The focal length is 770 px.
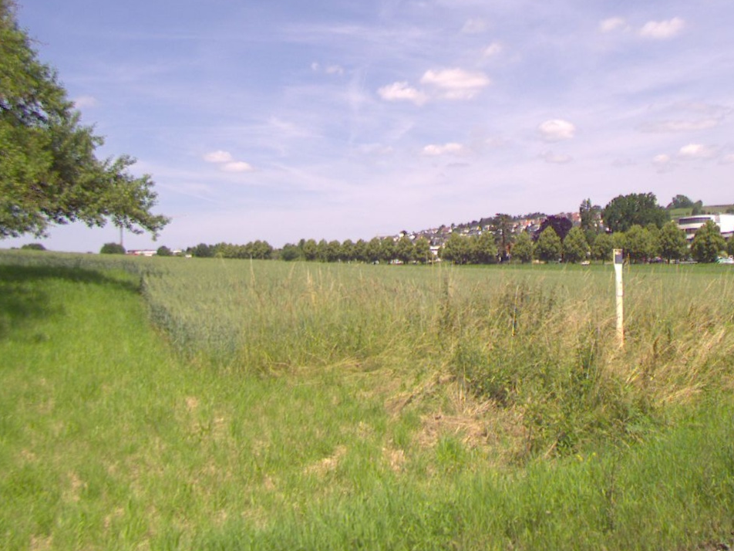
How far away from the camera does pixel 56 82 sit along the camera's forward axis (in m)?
22.0

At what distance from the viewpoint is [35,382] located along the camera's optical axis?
29.2 ft

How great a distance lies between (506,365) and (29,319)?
32.5ft

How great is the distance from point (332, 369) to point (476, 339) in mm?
1855

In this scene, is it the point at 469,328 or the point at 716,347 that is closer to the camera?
the point at 716,347

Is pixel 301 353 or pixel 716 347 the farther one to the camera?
pixel 301 353

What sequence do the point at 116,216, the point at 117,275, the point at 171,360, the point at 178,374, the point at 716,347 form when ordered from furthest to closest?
the point at 117,275 → the point at 116,216 → the point at 171,360 → the point at 178,374 → the point at 716,347

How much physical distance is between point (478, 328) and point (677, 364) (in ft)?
9.59

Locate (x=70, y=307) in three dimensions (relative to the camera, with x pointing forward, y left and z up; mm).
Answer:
(16540, 6198, -631)

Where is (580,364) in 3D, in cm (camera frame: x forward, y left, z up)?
(754, -213, -85)

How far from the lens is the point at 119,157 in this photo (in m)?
23.6

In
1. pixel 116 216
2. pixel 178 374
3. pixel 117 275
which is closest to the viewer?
pixel 178 374

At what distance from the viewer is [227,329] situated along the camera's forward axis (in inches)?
387

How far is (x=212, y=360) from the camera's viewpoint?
9896 mm

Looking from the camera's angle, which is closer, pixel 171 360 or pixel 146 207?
pixel 171 360

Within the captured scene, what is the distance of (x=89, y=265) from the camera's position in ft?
94.2

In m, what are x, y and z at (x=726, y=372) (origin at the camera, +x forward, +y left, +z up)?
(7.17, -3.45, -0.89)

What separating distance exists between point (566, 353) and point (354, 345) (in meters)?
2.74

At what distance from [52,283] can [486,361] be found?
1605cm

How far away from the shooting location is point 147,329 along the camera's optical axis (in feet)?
49.7

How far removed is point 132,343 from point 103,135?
13.0 meters

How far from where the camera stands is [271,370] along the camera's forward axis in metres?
9.22

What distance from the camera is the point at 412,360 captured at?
933cm
